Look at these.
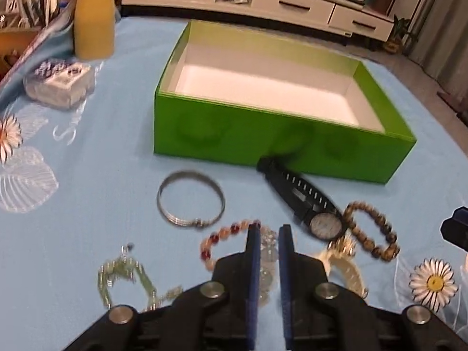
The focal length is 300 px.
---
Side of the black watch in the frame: right.
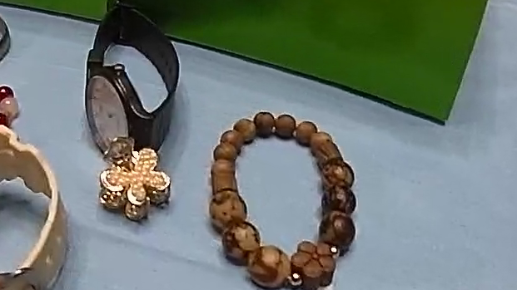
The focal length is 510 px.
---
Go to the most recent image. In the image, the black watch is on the left.
